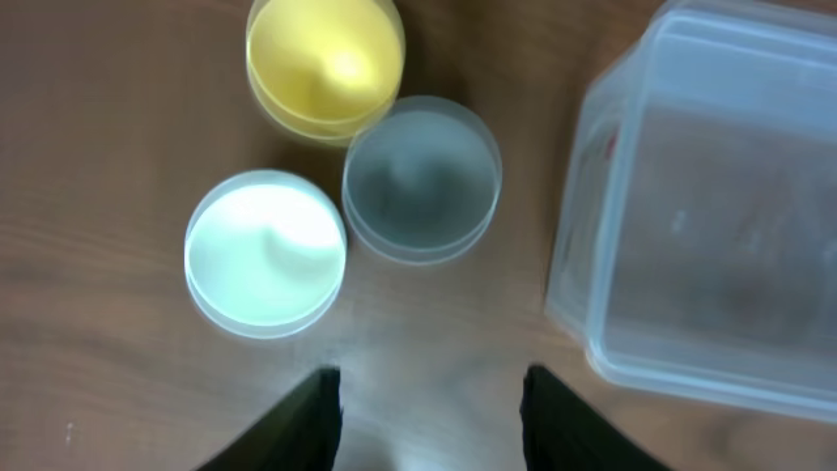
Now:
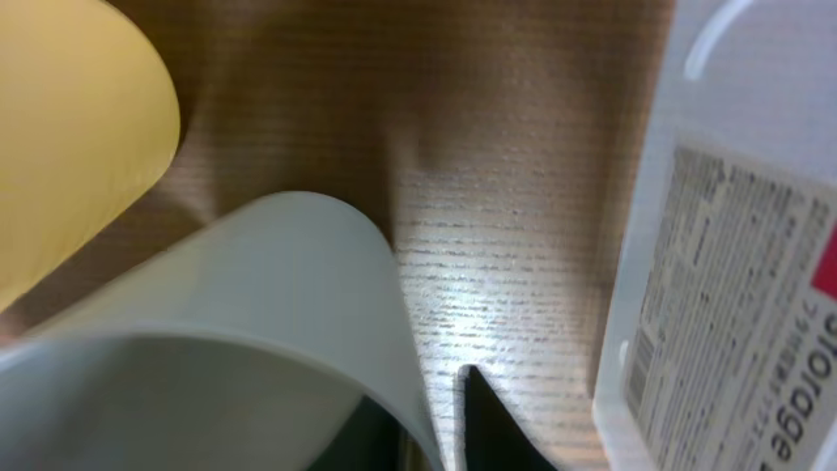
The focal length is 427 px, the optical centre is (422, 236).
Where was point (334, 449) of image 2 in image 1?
on the gripper
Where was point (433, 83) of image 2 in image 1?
[489, 117]
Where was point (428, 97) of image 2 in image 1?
[486, 122]
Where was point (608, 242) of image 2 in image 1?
[558, 203]
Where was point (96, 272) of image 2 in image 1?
[310, 175]
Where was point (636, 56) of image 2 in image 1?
[570, 122]
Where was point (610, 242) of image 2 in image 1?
[559, 203]
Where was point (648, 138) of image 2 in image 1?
[575, 156]
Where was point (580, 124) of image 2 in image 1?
[547, 145]
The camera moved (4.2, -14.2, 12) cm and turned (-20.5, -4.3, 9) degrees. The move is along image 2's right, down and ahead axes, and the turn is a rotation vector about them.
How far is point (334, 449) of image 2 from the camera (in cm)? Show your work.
Match in image 1: it moves with the camera, so can't triangulate
Estimated depth ≈ 6.0 cm
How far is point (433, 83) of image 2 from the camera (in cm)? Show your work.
Match in image 1: (489, 117)
Lens distortion: small
Corrected for the turn = (489, 117) rotated by (20.5, 4.3, -9) degrees = (502, -93)
Parallax in y = -93 − 83 = -176 px
Pixels from centre = -93 − 236 = -329 px
Depth = (focal length × move down − pixels from centre × move ahead) ÷ parallax = (427 × (-14.2) − (-329) × 12) ÷ (-176) = (-6063.4 − (-3948)) ÷ (-176) = -2115.4 ÷ (-176) = 12.0 cm
